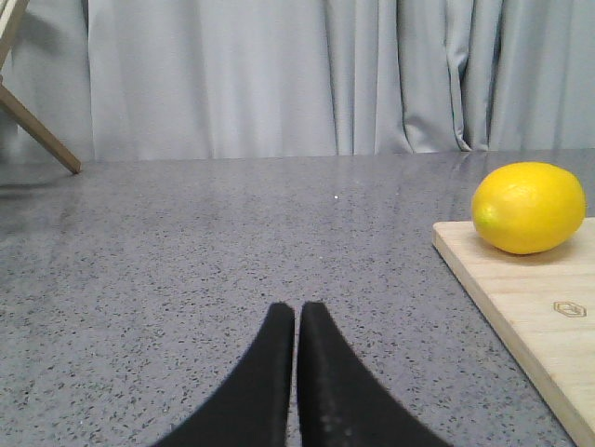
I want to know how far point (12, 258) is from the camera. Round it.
About 40cm
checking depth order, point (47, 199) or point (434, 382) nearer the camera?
Point (434, 382)
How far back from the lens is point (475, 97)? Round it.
About 68cm
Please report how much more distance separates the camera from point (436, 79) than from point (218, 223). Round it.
About 21cm
